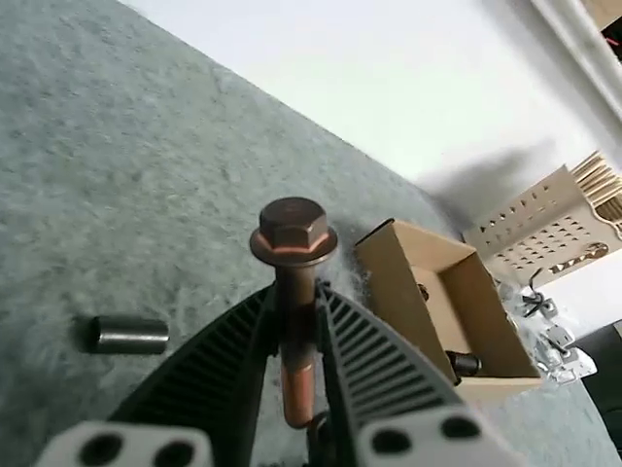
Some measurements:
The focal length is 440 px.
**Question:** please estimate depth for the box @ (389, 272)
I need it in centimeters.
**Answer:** 37 cm

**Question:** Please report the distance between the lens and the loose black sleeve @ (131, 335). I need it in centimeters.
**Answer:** 21 cm

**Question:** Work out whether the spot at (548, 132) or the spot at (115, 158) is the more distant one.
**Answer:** The spot at (548, 132)

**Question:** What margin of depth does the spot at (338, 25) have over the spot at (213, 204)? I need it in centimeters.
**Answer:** 12 cm

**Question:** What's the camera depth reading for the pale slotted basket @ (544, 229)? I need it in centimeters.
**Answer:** 58 cm

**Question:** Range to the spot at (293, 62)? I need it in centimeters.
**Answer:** 46 cm

